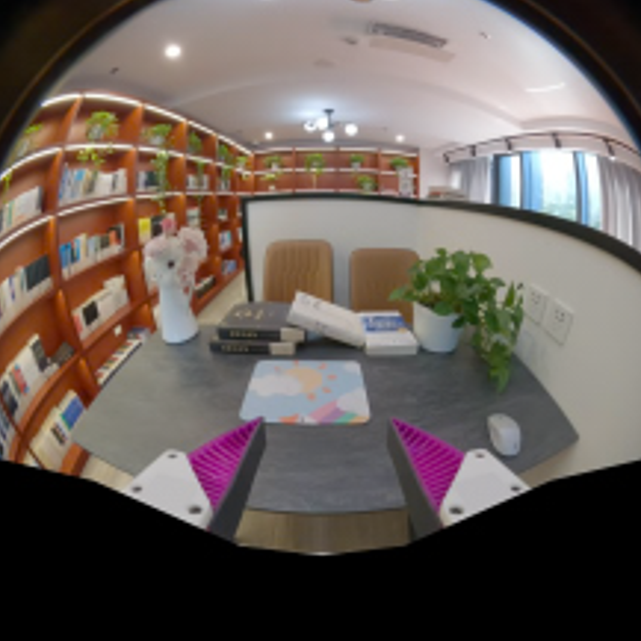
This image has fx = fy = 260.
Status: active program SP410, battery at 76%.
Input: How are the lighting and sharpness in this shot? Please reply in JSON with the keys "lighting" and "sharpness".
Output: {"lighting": "bright and even", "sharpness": "slightly soft, low resolution"}
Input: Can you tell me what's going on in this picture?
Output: A fisheye view shows a two-fingered gripper over a dark grey desk with books, a potted plant, a vase of pink flowers, a colourful mat and a white mouse, in a room lined with wooden bookshelves.
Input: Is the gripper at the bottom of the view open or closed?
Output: The gripper is open, with its two fingers held apart.
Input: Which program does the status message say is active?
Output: The active program is SP410.
Input: between the spot at pixel (x=358, y=225) and the spot at pixel (x=406, y=338) which is further from camera
Output: The spot at pixel (x=358, y=225)
